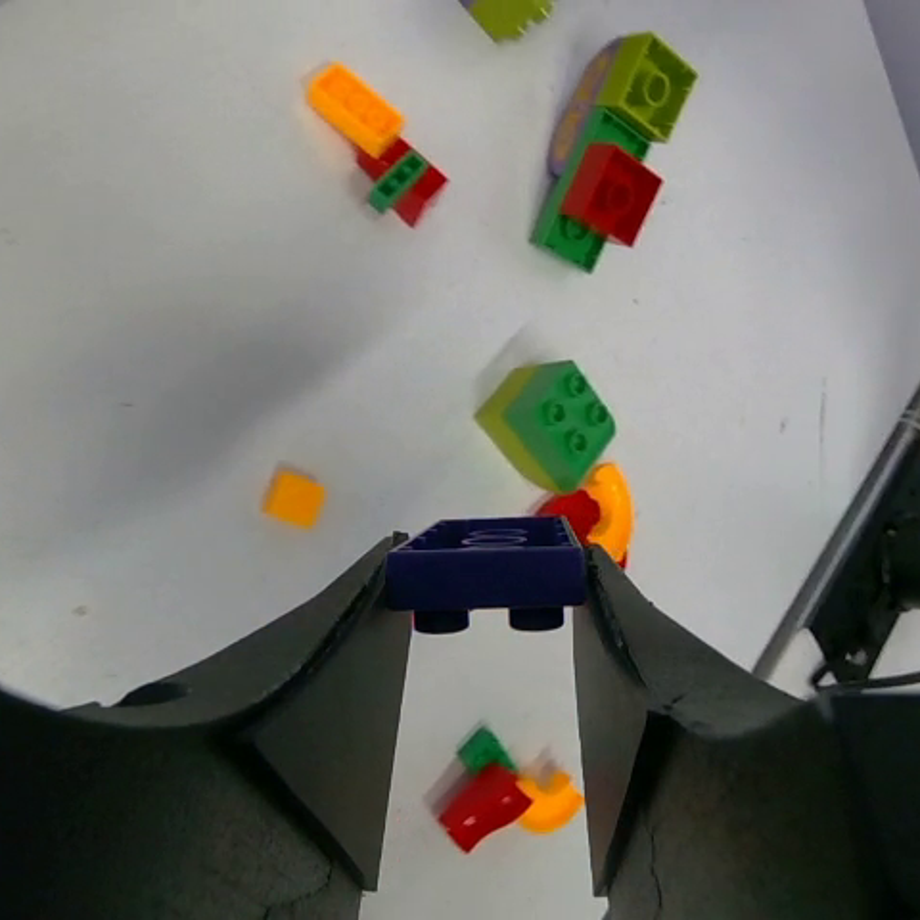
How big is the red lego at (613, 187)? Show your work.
Actual size: about 3.4 cm
Endpoints: (593, 229), (630, 155)
Size in the image = sqrt((630 - 593)^2 + (229 - 155)^2) = 83 px
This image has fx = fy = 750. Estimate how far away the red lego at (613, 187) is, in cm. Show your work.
Depth = focal length * actual size / size in the image = 750 * 3.4 / 83 = 30.7 cm
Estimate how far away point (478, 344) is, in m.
0.32
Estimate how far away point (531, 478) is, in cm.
33.1
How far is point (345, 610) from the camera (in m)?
0.10
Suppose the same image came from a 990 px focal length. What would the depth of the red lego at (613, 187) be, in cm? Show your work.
Depth = focal length * actual size / size in the image = 990 * 3.4 / 83 = 40.6 cm
